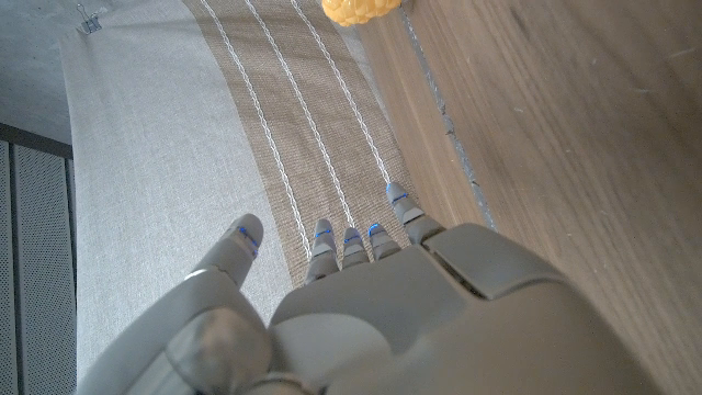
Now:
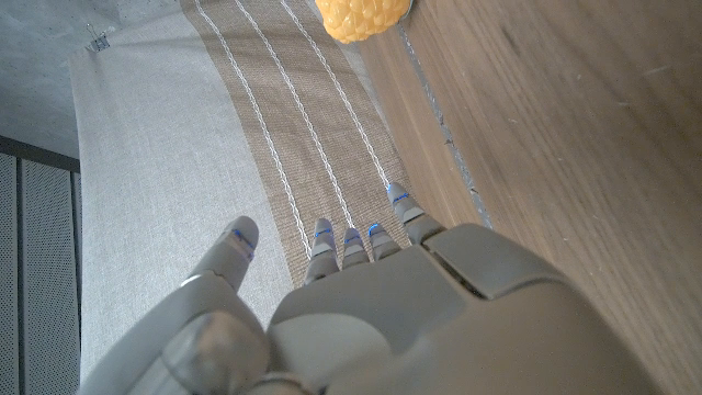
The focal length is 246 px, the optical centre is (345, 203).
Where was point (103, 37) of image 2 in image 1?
[95, 19]
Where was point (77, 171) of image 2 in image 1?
[70, 158]
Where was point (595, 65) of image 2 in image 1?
[612, 48]
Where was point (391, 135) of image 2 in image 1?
[390, 125]
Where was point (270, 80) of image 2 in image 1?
[267, 67]
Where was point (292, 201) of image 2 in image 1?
[289, 191]
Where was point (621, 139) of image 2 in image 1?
[637, 130]
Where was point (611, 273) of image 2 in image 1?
[617, 271]
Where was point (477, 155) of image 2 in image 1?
[480, 146]
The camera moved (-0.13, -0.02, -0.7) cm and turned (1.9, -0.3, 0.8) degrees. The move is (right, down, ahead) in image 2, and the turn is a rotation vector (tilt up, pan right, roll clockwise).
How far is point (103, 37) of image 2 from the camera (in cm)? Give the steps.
Same point in image 1: (95, 19)
Lens distortion: small, but non-square pixels can throw off triangulation
Estimated depth ≈ 78.5 cm
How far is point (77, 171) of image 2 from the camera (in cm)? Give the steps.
Same point in image 1: (70, 158)
Lens distortion: small
Corrected for the turn = (70, 158) rotated by (-1.9, 0.3, -0.8) degrees = (74, 170)
Shift in x = 74 - 77 = -3 px, too small to triangulate
Estimated depth ≈ 127.1 cm
